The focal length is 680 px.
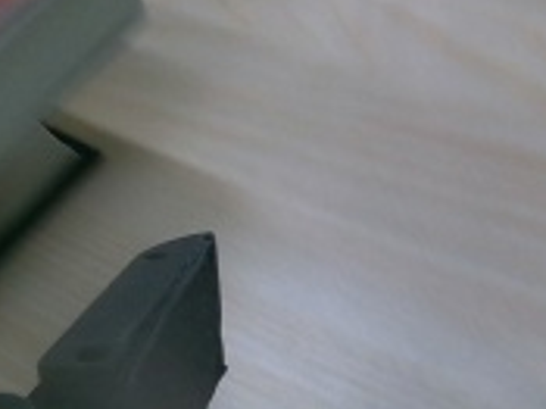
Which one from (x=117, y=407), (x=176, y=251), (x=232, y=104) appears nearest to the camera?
(x=117, y=407)

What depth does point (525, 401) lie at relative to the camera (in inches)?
4.81

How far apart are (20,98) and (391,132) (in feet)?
0.269

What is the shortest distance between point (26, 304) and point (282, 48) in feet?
0.302

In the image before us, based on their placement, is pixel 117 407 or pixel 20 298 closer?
pixel 117 407

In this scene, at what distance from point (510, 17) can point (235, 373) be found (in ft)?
0.393

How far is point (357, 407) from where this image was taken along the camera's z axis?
0.129 metres

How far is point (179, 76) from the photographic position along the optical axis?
19.1 centimetres

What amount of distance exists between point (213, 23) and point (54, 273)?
0.276 ft

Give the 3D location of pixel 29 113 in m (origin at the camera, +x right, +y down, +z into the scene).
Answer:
(-0.045, -0.017, 0.135)

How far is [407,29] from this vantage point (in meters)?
0.185

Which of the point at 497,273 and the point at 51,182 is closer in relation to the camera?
the point at 497,273

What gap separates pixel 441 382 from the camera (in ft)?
0.419

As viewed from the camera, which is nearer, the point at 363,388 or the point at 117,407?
the point at 117,407

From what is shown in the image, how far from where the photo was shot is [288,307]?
14.4 centimetres

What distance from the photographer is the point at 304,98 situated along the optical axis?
17.8 centimetres

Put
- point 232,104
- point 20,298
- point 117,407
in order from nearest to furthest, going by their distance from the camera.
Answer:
point 117,407 → point 20,298 → point 232,104

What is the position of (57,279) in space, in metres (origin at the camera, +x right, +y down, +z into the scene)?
(-0.047, 0.017, 0.160)

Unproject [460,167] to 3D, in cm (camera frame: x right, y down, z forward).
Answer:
(4.4, -0.9, 15.6)

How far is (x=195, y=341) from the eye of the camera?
0.090 meters

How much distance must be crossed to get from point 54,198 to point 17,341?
0.038 metres

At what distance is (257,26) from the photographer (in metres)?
0.196

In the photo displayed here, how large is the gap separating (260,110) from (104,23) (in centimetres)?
5.0
